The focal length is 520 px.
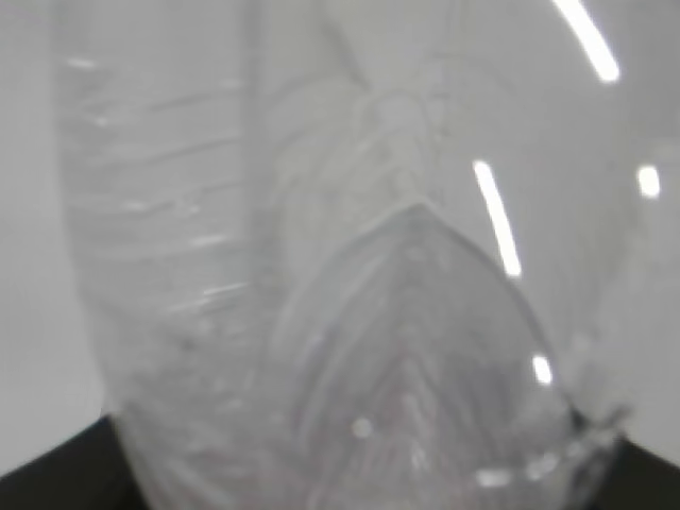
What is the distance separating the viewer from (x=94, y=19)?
0.409m

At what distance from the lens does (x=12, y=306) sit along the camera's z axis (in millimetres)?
375

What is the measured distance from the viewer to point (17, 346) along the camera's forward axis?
1.260 ft

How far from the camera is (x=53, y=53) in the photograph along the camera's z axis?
1.244 feet

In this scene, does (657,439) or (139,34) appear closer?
(657,439)

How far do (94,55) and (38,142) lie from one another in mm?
83

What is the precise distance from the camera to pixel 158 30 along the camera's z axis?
420 mm

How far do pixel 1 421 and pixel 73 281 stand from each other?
0.366 feet

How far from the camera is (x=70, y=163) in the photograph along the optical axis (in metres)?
0.406

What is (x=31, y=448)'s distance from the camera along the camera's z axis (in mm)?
410

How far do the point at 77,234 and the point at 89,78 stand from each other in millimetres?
121

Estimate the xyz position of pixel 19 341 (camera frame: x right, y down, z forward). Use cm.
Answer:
(-23.6, 7.8, 38.5)

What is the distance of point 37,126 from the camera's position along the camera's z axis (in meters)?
0.375

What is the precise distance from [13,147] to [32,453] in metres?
0.238

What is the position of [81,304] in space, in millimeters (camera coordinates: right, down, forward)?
(-213, 56, 429)

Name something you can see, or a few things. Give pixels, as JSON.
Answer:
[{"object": "bottle", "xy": [351, 276]}]

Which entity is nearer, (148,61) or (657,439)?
(657,439)
